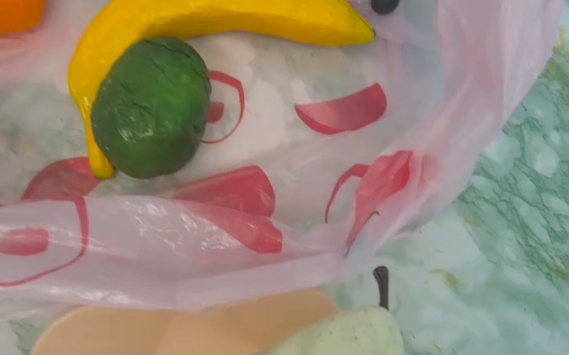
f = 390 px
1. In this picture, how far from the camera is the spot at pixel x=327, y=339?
The spot at pixel x=327, y=339 sits about 88 millimeters away.
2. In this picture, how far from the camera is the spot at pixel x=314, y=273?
The spot at pixel x=314, y=273 sits about 158 millimeters away.
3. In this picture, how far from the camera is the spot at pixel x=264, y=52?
The spot at pixel x=264, y=52 sits about 268 millimeters away.
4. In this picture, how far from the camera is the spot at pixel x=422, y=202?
The spot at pixel x=422, y=202 sits about 176 millimeters away.
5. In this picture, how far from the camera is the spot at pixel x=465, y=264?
The spot at pixel x=465, y=264 sits about 252 millimeters away.
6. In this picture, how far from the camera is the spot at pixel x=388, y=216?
The spot at pixel x=388, y=216 sits about 169 millimeters away.
